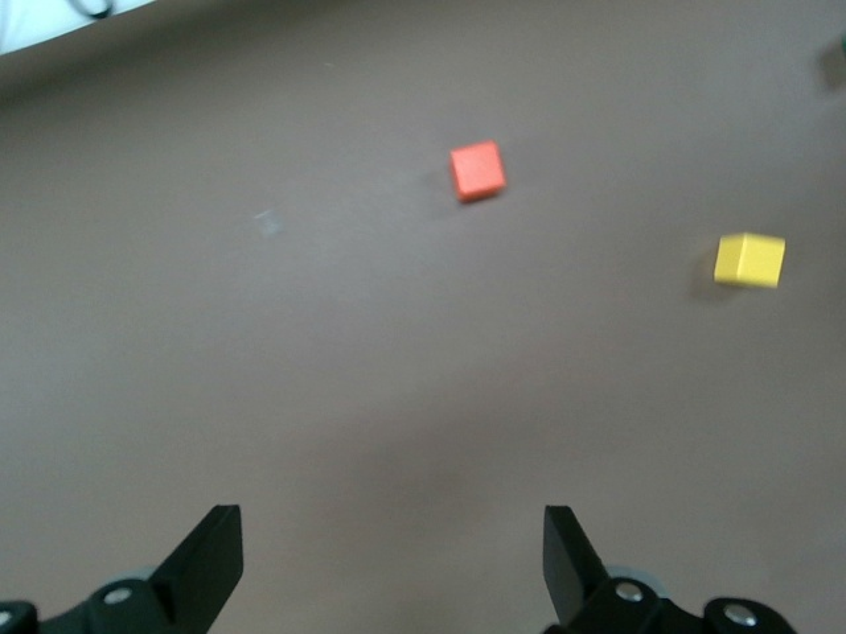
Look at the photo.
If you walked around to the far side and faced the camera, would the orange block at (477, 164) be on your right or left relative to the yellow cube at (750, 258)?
right
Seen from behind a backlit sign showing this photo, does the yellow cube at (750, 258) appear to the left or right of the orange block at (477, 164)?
left
